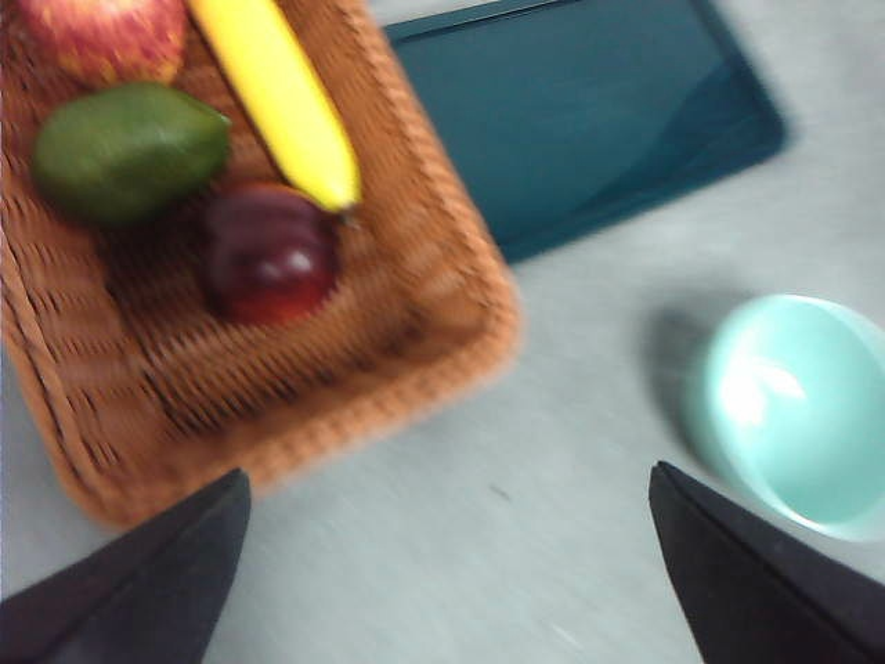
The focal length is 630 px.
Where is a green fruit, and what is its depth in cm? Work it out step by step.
Position in the image: (127, 148)
Endpoints: (39, 187), (220, 114)
Apparent size = √((220 - 39)² + (187 - 114)²) = 195 px
Physical size ≈ 8.3 cm
Distance = focal length · physical size / apparent size = 630 · 8.3 / 195 = 26.8 cm
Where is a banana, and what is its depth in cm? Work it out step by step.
Position in the image: (278, 96)
Endpoints: (249, 115), (318, 76)
Apparent size = √((318 - 249)² + (115 - 76)²) = 79 px
Physical size ≈ 4.0 cm
Distance = focal length · physical size / apparent size = 630 · 4.0 / 79 = 31.9 cm
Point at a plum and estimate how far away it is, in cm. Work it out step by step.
Position in the image: (268, 255)
Endpoints: (269, 184), (269, 321)
Apparent size = 321 - 184 = 137 px
Physical size ≈ 6.0 cm
Distance = focal length · physical size / apparent size = 630 · 6.0 / 137 = 27.6 cm
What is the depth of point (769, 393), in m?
0.380
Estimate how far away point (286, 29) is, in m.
0.318
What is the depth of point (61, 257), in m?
0.274
